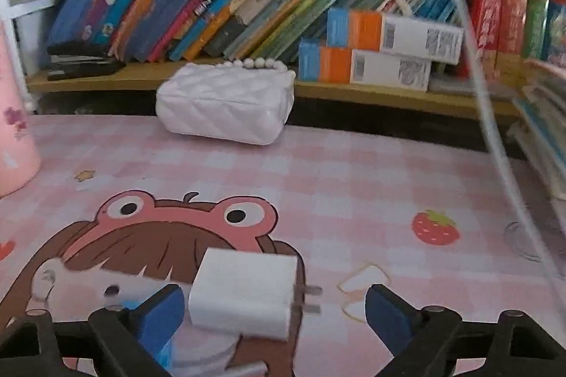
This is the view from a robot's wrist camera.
> Compared to the white quilted purse, which way vertically is the white charger in the image, down or up?
Down
> Judging by depth from the camera, is the white quilted purse farther or closer than the white charger?
Farther
> Does the white charger measure less than 0.04 metres in width? Answer yes or no.
No
